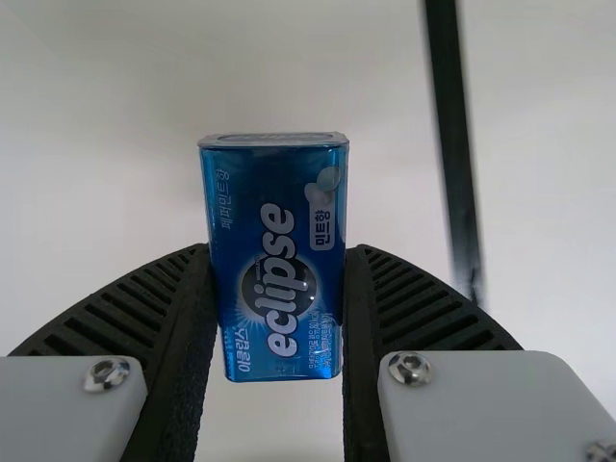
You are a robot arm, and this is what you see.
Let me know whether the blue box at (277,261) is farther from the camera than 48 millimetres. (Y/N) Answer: Y
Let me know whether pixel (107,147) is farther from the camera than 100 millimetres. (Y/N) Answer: Y
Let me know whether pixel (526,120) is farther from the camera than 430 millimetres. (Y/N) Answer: N
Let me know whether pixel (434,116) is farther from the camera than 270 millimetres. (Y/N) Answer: N
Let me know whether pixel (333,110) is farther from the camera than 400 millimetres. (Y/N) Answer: N
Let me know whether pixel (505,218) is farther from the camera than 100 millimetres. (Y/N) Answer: Y
